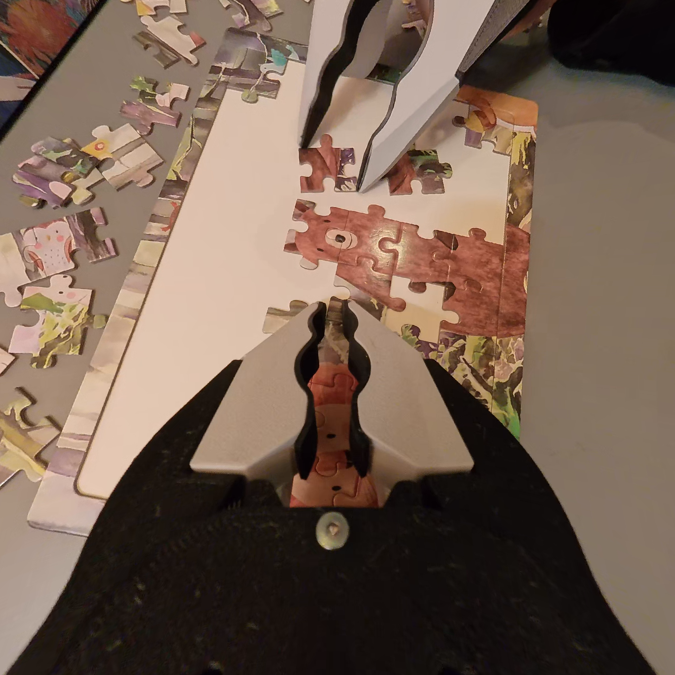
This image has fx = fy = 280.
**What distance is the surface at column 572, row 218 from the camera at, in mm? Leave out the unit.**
178

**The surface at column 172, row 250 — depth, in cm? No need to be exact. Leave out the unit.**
15

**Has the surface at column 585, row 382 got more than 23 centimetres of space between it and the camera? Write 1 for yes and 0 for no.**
0

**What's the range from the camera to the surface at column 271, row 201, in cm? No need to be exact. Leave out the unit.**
17

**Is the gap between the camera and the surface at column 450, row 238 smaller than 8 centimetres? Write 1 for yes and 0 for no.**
0

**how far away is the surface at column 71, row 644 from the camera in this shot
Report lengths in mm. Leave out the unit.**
41

